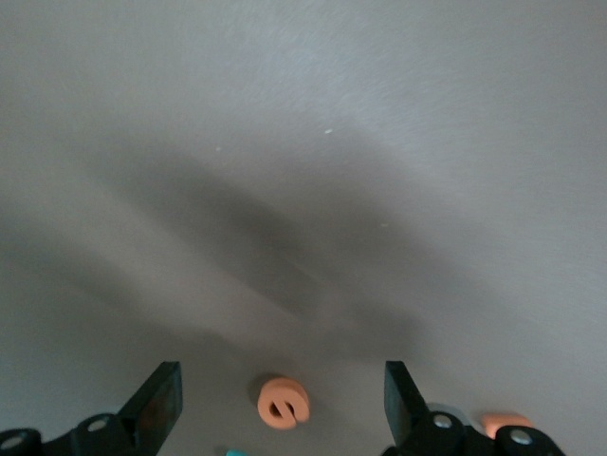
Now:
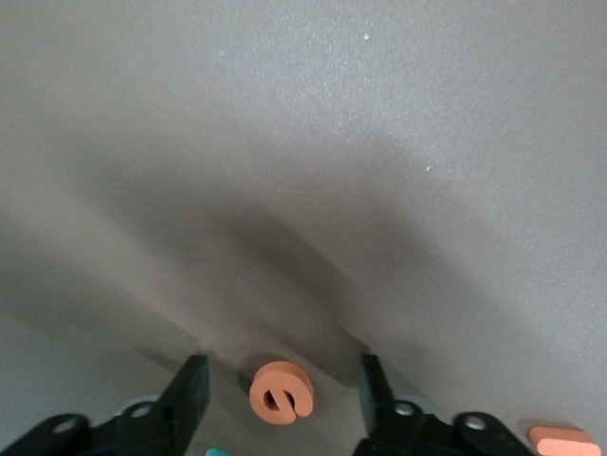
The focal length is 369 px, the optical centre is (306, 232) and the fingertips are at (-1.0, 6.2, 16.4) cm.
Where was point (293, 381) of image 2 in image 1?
[292, 394]
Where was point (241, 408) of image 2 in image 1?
[251, 416]
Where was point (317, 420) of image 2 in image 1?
[314, 424]
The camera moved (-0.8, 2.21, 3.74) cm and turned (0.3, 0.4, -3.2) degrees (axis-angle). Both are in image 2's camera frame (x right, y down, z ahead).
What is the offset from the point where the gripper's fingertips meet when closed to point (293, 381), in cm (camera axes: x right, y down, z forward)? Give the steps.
Match in image 1: (292, 394)
Lens distortion: small
Corrected for the turn = (292, 394) rotated by (-0.3, -0.4, 3.2) degrees = (280, 395)
Shift in y = 395 - 381 = 14 px
Pixels from centre = 395 - 232 = 163 px
Depth = (focal length * move down - pixels from centre * move ahead) / shift = (369 * 2.21 - 163 * 3.74) / 14 = (815.49 - 609.62) / 14 = 205.87 / 14 = 14.7 cm
Right of the camera = (x - centre x) * depth / focal length = (293 - 306) * 14.7 / 369 = -0.5 cm
Down from the camera = (y - centre y) * depth / focal length = (381 - 232) * 14.7 / 369 = 5.9 cm
Offset = (right, down, depth) - fingertips = (-0.5, 5.9, 14.7) - (-1.0, 6.2, 16.4) = (0.5, -0.3, -1.7) cm
If I closed now, would that point be between the fingertips? yes
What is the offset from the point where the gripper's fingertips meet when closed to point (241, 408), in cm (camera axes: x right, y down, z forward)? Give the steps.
Match in image 1: (251, 416)
Lens distortion: small
Corrected for the turn = (251, 416) rotated by (-0.3, -0.4, 3.2) degrees = (238, 415)
Shift in y = 415 - 408 = 7 px, too small to triangulate
Depth by eye: about 16.0 cm
Right of the camera = (x - centre x) * depth / focal length = (241 - 306) * 16.0 / 369 = -2.8 cm
Down from the camera = (y - centre y) * depth / focal length = (408 - 232) * 16.0 / 369 = 7.6 cm
Offset = (right, down, depth) - fingertips = (-2.8, 7.6, 16.0) - (-1.0, 6.2, 16.4) = (-1.8, 1.4, -0.4) cm
If I closed now, would that point be between the fingertips? maybe
